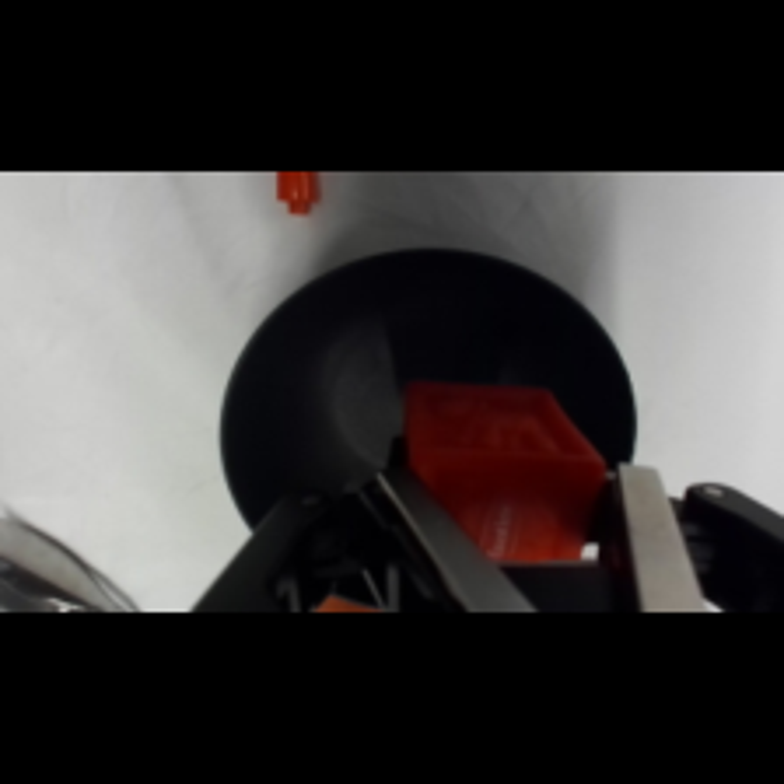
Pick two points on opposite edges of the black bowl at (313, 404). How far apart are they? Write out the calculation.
Real span ≈ 15.6 cm
Opposite edges: (225, 405), (612, 341)
Span in pixels = sqrt((612 - 225)^2 + (405 - 341)^2) = 392 px
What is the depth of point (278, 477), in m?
0.209
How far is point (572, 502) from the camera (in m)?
0.119
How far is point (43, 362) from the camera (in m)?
0.228
